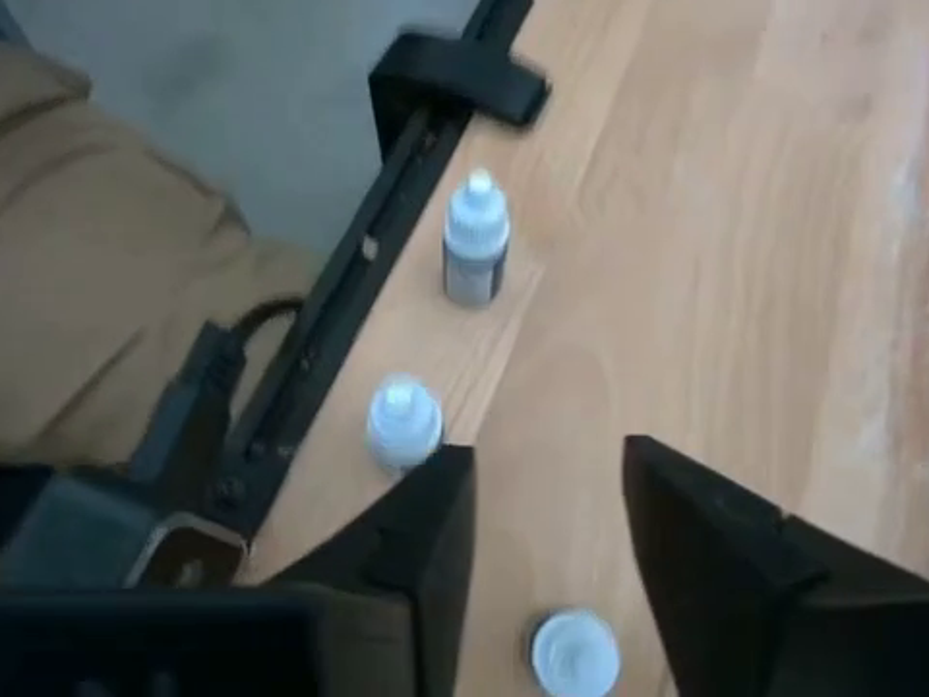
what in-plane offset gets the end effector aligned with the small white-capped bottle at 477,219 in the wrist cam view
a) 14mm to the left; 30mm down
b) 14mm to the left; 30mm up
b
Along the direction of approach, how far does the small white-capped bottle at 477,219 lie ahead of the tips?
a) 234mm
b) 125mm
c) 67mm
c
